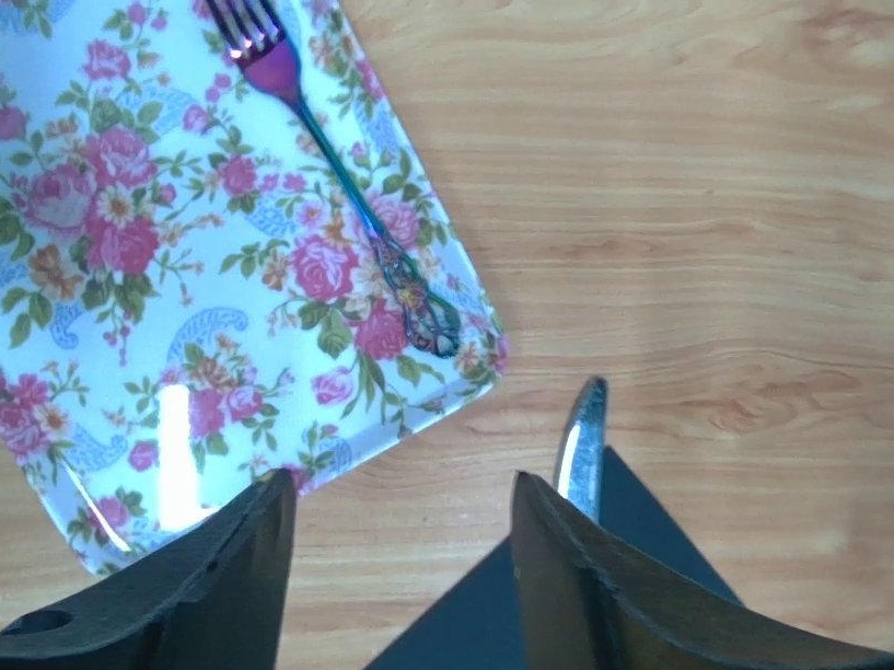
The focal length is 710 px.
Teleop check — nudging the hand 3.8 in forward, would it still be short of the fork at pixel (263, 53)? Yes
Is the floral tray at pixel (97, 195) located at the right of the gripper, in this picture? No
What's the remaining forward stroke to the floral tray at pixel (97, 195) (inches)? 7.3
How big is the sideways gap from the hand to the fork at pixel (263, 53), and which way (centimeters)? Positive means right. -6.4
